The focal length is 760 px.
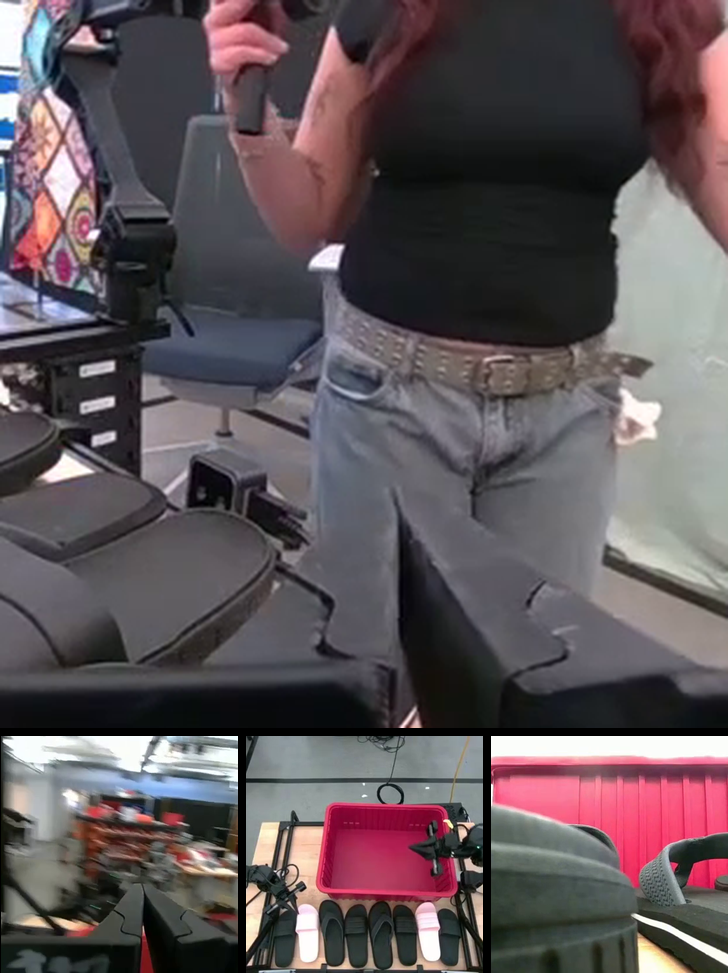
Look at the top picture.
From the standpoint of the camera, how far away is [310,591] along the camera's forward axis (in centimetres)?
7.1

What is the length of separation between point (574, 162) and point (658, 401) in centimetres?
164.7

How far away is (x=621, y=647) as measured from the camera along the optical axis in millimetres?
62

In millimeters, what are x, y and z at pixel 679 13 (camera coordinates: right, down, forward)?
(275, -307, 679)

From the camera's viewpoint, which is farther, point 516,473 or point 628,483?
point 628,483

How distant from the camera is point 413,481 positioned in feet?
2.412

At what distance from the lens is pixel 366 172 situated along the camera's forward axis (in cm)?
74.3

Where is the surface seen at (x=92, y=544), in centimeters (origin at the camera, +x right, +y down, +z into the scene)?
(-15.4, 10.2, 41.8)

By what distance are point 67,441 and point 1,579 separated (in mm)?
312

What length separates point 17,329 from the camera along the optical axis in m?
0.846

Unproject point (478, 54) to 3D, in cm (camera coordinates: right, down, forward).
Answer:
(9.9, -27.0, 66.9)

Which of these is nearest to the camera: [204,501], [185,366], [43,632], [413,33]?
[43,632]

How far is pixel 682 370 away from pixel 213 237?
1400 millimetres

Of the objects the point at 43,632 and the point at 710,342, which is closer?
the point at 43,632

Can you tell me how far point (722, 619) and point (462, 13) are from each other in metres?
1.761

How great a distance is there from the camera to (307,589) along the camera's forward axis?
71mm

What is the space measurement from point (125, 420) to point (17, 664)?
2.375ft

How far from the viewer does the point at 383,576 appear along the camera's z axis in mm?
76

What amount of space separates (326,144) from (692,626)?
65.50 inches

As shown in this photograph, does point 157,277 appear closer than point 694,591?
Yes

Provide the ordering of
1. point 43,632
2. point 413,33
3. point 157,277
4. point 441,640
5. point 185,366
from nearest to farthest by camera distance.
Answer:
point 441,640 < point 43,632 < point 413,33 < point 157,277 < point 185,366

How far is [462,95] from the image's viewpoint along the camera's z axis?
0.669 meters

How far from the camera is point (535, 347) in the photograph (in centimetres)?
71.9
